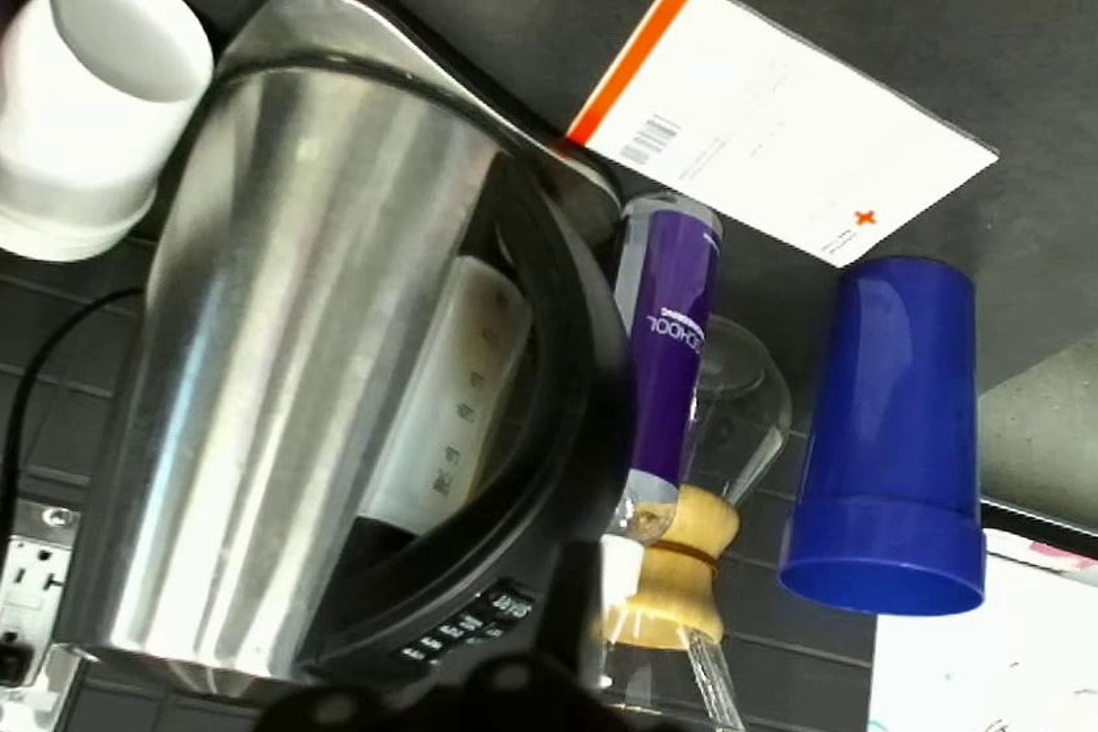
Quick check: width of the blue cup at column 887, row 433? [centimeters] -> 7.0 cm
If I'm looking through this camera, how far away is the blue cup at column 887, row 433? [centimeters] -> 40.4 cm
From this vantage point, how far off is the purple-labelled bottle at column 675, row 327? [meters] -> 0.399 m
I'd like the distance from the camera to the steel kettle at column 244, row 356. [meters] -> 0.333 m
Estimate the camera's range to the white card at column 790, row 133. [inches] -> 14.8 in
